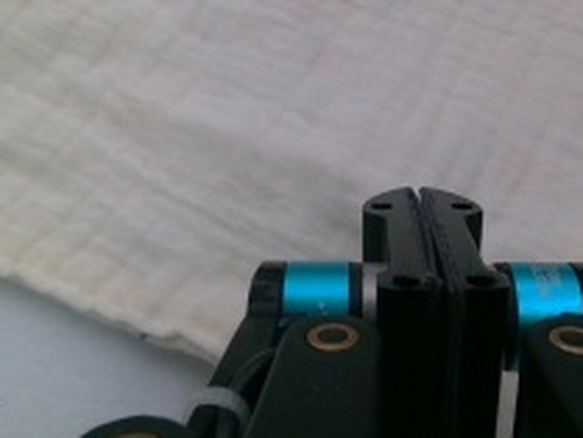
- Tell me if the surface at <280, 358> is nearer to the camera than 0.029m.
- No
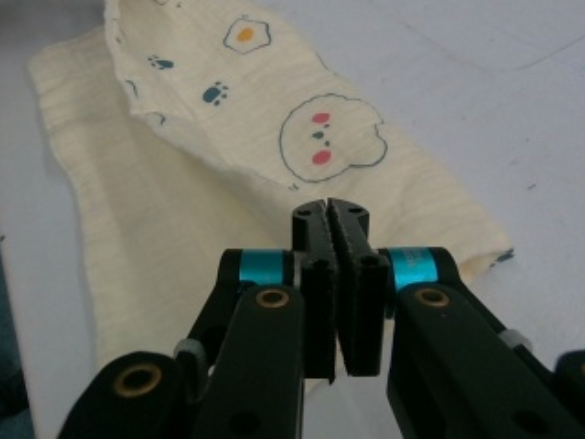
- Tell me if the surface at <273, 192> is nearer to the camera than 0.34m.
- Yes
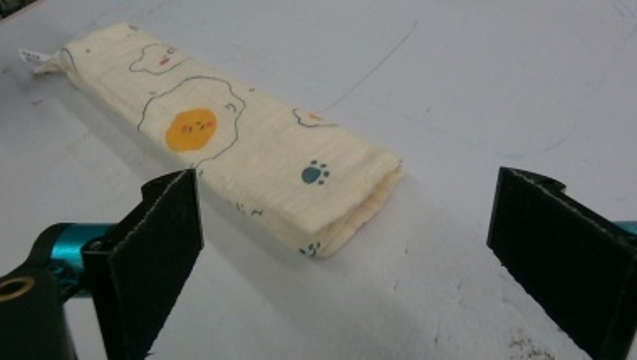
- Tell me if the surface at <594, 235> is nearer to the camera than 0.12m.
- Yes
